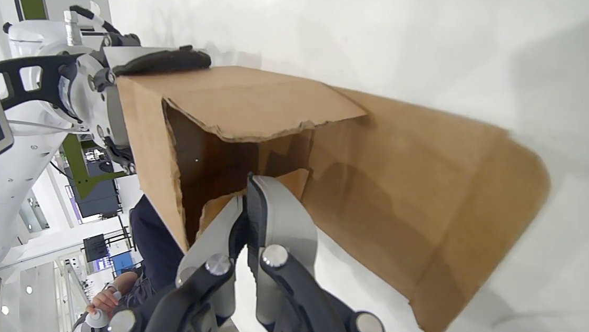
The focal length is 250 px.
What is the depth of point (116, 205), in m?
4.807
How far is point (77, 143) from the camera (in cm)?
83.1
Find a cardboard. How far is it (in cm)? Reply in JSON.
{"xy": [429, 197], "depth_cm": 9.7}
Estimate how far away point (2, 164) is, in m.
0.269
